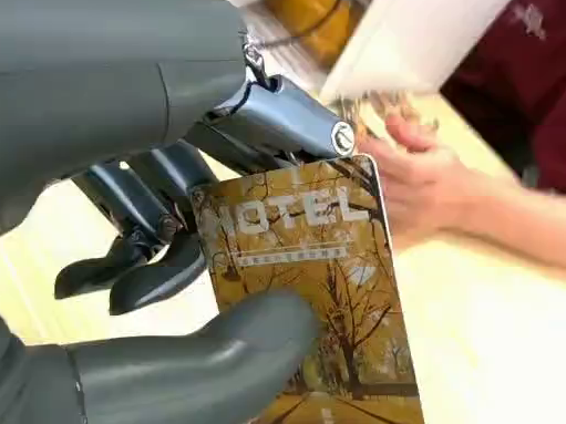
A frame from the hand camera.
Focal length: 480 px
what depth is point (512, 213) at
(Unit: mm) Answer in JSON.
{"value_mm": 394}
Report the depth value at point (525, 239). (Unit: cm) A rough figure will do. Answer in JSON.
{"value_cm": 41}
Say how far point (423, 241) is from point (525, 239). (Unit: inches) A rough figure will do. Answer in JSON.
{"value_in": 4}
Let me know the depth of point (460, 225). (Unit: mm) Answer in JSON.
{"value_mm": 399}
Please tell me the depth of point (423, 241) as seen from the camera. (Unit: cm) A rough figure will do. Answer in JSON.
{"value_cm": 38}
